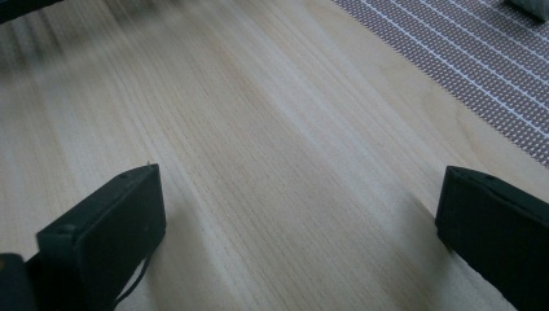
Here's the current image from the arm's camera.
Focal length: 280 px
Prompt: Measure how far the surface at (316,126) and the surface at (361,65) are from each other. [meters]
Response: 0.040m

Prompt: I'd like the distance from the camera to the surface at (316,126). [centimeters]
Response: 11.4cm

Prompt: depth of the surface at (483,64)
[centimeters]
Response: 12.8cm

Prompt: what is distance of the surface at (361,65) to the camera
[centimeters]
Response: 12.8cm

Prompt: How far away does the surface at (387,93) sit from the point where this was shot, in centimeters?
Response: 12.1cm

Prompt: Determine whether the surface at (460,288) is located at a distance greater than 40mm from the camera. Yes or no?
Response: yes

